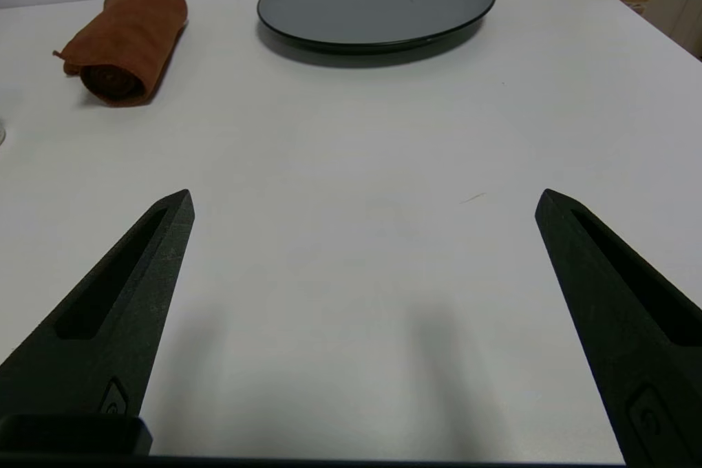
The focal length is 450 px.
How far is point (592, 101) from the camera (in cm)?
32.7
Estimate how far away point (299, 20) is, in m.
0.45
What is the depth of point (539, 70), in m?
0.37
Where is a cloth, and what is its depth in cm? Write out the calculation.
Position in the image: (122, 39)
Opposite edges: (101, 12), (164, 72)
Size in pixels = √((164 − 101)² + (72 − 12)²) = 87 px
Actual size ≈ 7.0 cm
Distance from the camera = focal length × actual size ÷ size in pixels = 450 × 7.0 ÷ 87 = 36.2 cm
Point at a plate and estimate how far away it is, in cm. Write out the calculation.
Position in the image: (376, 6)
Opposite edges: (257, 13), (486, 13)
Size in pixels = 486 − 257 = 229 px
Actual size ≈ 21.3 cm
Distance from the camera = focal length × actual size ÷ size in pixels = 450 × 21.3 ÷ 229 = 41.9 cm
